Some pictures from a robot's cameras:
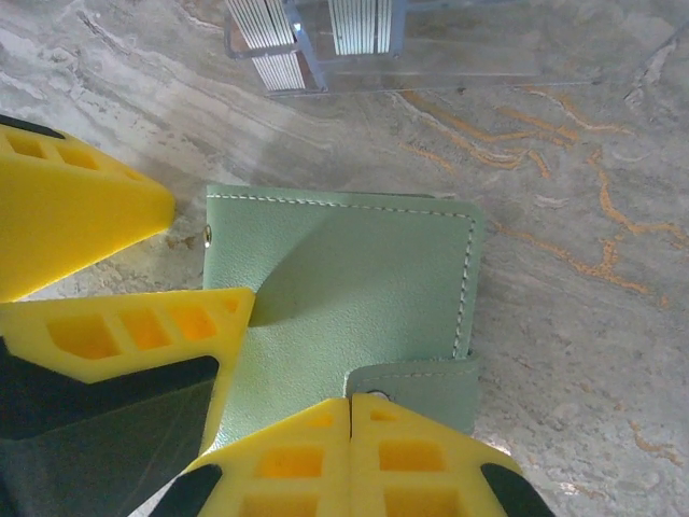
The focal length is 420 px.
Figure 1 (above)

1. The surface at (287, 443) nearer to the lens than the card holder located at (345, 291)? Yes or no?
yes
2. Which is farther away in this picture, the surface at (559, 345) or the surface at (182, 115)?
the surface at (182, 115)
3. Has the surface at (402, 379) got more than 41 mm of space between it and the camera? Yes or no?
yes
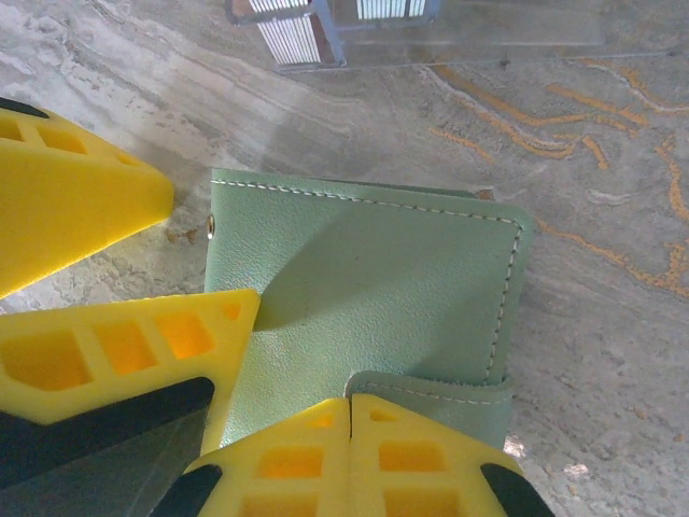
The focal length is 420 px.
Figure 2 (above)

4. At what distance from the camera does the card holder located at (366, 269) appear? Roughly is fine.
about 96 mm
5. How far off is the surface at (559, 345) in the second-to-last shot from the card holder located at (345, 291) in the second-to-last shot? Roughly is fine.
about 62 mm
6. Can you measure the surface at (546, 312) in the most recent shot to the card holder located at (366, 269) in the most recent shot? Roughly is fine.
about 47 mm
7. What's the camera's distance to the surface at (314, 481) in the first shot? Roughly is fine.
about 60 mm
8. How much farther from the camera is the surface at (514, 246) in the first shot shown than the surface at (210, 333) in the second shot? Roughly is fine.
33 mm
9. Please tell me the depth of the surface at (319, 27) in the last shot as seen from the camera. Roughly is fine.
about 86 mm
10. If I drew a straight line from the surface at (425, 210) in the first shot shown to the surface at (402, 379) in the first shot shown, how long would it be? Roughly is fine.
about 41 mm
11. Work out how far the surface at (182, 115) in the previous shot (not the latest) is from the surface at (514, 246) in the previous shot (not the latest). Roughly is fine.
about 114 mm
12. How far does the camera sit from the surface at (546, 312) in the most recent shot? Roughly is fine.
about 103 mm
